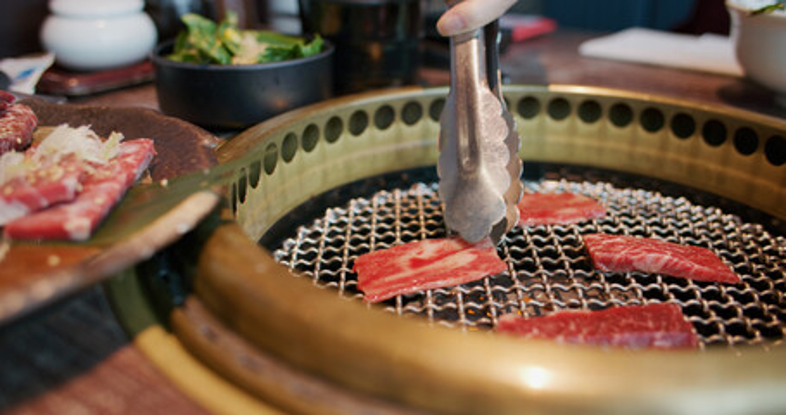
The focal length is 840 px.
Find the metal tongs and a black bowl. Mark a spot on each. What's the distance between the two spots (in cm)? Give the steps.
Metal tongs: at (479, 142), depth ~ 50.5 cm
Black bowl: at (239, 89), depth ~ 64.5 cm
Gap in the image plane ~ 17.8 cm
Depth gap = 64.5 - 50.5 = 14.0 cm
Total distance = sqrt(gap in the image plane**2 + depth gap**2) = sqrt(17.8**2 + 14.0**2) = 22.6 cm
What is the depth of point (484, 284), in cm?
52.5
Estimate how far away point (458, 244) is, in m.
0.54
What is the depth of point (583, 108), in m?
0.68
